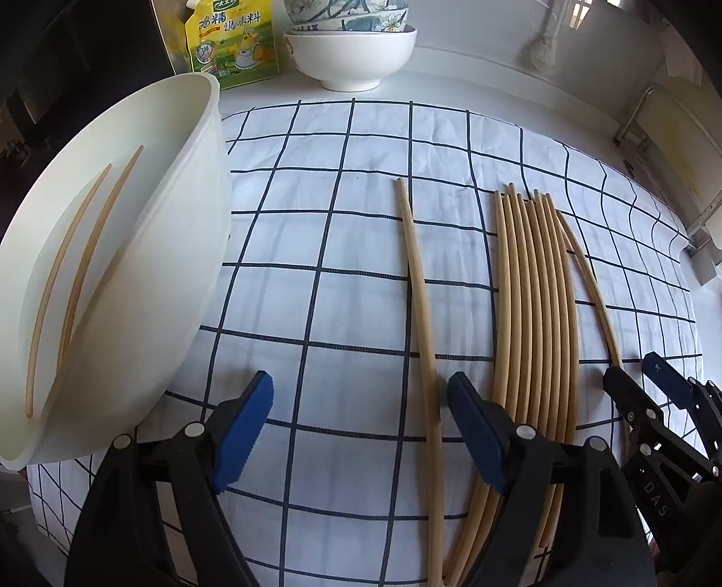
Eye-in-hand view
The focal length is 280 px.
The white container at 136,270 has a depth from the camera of 5.9 centimetres.
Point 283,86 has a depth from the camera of 24.4 centimetres.
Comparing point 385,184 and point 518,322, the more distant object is point 385,184.
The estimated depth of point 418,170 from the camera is 17.0 centimetres.
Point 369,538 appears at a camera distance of 8.9 centimetres.
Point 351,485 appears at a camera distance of 10.0 centimetres.
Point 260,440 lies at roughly 10.7 centimetres from the camera.
